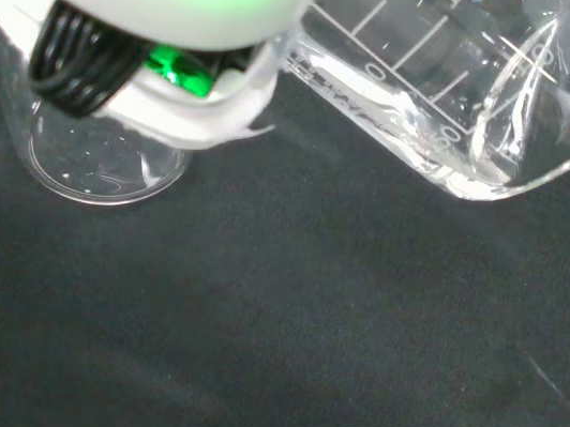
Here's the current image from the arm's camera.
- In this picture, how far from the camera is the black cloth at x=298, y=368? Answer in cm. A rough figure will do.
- 21 cm
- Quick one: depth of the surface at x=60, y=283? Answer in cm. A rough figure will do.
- 21 cm
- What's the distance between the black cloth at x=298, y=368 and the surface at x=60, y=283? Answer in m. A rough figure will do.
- 0.08 m
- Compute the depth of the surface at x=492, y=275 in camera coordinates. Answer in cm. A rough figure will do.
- 24 cm
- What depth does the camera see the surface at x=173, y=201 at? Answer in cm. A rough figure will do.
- 23 cm
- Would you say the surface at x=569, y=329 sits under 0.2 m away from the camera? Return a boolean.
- false
